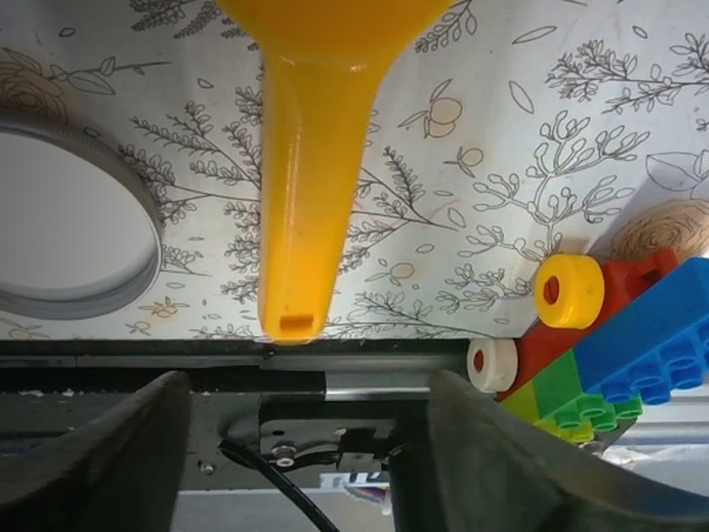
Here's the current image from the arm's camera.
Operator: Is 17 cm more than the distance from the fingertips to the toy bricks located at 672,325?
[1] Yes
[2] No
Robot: 1
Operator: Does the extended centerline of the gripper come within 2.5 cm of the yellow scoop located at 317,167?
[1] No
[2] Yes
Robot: 1
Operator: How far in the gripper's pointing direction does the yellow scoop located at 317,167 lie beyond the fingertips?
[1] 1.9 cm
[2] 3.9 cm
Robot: 2
